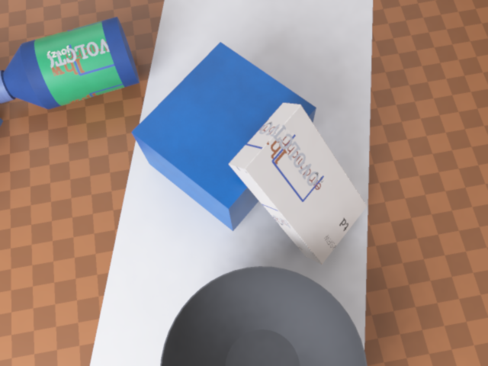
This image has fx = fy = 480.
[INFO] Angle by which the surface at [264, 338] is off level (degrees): 0°
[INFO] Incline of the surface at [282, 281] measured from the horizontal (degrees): 66°
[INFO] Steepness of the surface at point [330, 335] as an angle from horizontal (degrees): 48°
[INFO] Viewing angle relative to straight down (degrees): 20°
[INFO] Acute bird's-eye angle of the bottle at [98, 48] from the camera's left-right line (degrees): 18°
